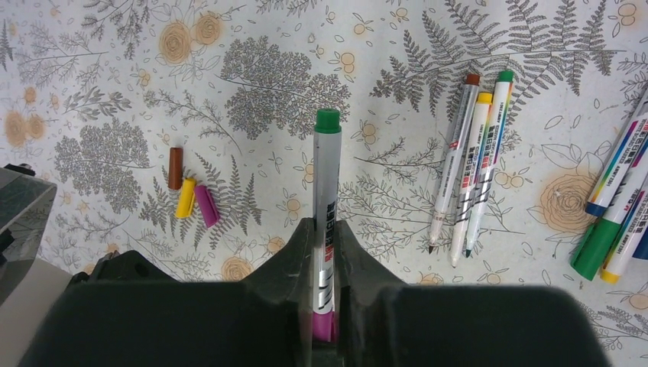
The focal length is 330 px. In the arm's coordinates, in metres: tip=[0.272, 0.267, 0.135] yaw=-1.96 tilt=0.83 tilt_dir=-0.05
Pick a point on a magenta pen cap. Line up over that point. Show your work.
Magenta pen cap: at (203, 196)
Spot straight below the gripper: (383, 193)
Error right in the image ~ -0.174 m
Error up in the image ~ -0.008 m
Image right, in the arm's axes = (cos(yaw), sin(yaw)) = (cos(-1.96), sin(-1.96)) = (-0.379, -0.925)
Image up, in the arm's axes = (-sin(yaw), cos(yaw)) = (0.925, -0.379)
Move = error right * image right + error up * image up = -0.174 * (-0.379, -0.925) + (-0.008) * (0.925, -0.379) = (0.059, 0.164) m
Target = tip + move = (0.272, 0.267) + (0.059, 0.164) = (0.331, 0.431) m
Distance to move = sqrt(0.059**2 + 0.164**2) = 0.174 m
Lined up to begin with (within 0.02 m)? 0.174 >= 0.02, so no
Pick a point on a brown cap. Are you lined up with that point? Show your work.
Brown cap: at (176, 151)
Spot straight below the gripper: (383, 193)
Error right in the image ~ -0.204 m
Error up in the image ~ 0.037 m
Image right, in the arm's axes = (cos(yaw), sin(yaw)) = (cos(-1.96), sin(-1.96)) = (-0.379, -0.925)
Image up, in the arm's axes = (-sin(yaw), cos(yaw)) = (0.925, -0.379)
Move = error right * image right + error up * image up = -0.204 * (-0.379, -0.925) + 0.037 * (0.925, -0.379) = (0.112, 0.175) m
Target = tip + move = (0.272, 0.267) + (0.112, 0.175) = (0.384, 0.442) m
Distance to move = sqrt(0.112**2 + 0.175**2) = 0.208 m
Lined up (within 0.02 m)? 0.208 >= 0.02, so no
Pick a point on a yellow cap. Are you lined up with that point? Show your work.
Yellow cap: at (608, 277)
Spot straight below the gripper: (383, 193)
Error right in the image ~ 0.153 m
Error up in the image ~ -0.051 m
Image right, in the arm's axes = (cos(yaw), sin(yaw)) = (cos(-1.96), sin(-1.96)) = (-0.379, -0.925)
Image up, in the arm's axes = (-sin(yaw), cos(yaw)) = (0.925, -0.379)
Move = error right * image right + error up * image up = 0.153 * (-0.379, -0.925) + (-0.051) * (0.925, -0.379) = (-0.105, -0.122) m
Target = tip + move = (0.272, 0.267) + (-0.105, -0.122) = (0.167, 0.145) m
Distance to move = sqrt((-0.105)**2 + (-0.122)**2) = 0.161 m
Lined up (within 0.02 m)? 0.161 >= 0.02, so no
